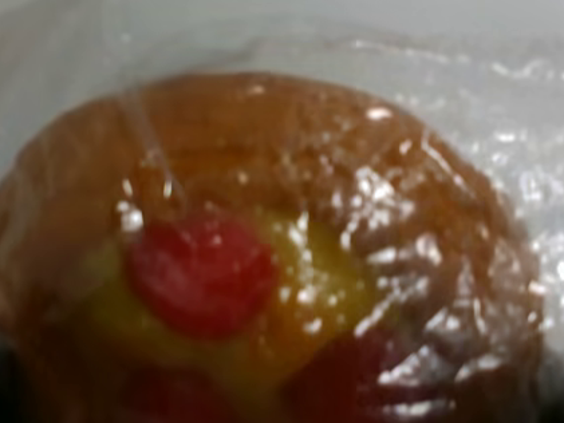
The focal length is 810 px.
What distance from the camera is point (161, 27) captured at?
0.158 meters

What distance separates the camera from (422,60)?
166 mm

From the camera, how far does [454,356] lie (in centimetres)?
9.6

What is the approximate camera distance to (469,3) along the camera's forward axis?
163 millimetres

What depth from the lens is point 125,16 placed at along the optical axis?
158mm

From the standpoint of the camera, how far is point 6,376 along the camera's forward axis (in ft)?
0.330
